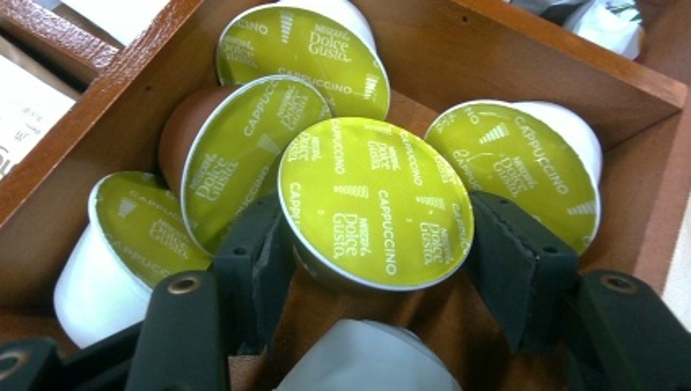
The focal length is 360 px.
For a person standing where the camera is and facing the same way, which hand, right or left, is farther from the wooden box seen at (468, 49)? Answer: left
If the photo were flipped horizontally, which side would the wooden box seen at (468, 49) be on, right or left? Answer: left
